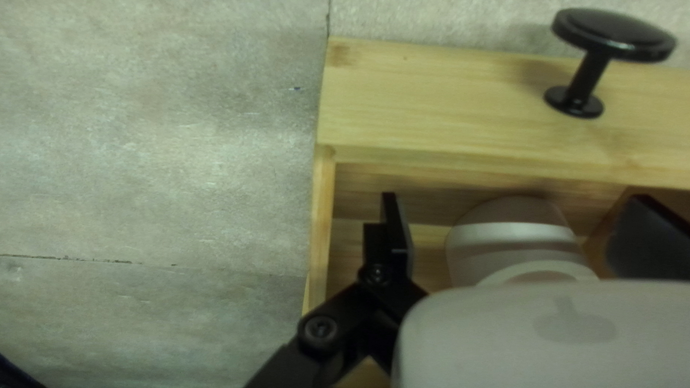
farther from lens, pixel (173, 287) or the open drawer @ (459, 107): pixel (173, 287)
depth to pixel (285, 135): 7.0 inches
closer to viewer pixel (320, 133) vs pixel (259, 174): pixel (320, 133)
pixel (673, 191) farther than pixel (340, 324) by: 2.4 inches
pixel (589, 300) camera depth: 3.0 inches
